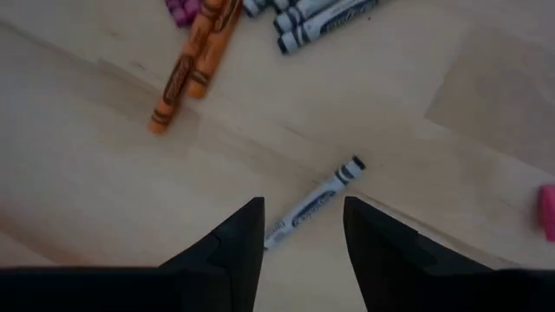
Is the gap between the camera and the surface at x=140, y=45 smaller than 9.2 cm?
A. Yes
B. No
B.
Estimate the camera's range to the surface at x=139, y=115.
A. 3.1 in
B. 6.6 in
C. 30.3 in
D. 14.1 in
B.
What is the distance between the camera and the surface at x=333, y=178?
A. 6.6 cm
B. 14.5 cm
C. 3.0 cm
B.
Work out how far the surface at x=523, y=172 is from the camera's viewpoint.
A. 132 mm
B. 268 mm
A.
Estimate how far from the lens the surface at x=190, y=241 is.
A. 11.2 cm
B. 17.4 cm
B.
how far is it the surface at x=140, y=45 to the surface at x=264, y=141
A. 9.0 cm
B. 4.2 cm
A.
